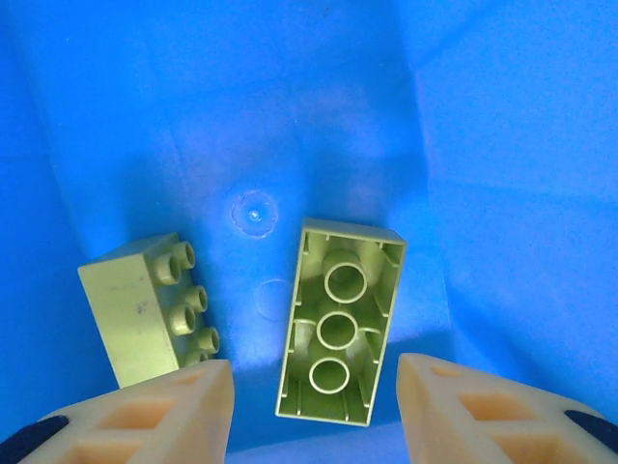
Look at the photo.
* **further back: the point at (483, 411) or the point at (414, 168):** point at (414, 168)
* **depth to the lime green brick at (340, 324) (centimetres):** 12.2
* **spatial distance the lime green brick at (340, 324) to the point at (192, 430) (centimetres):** 6.4
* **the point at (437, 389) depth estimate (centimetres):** 7.2
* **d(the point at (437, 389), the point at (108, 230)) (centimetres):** 11.6
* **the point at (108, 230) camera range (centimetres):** 13.1
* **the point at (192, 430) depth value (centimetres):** 6.5
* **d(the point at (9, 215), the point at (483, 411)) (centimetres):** 12.6
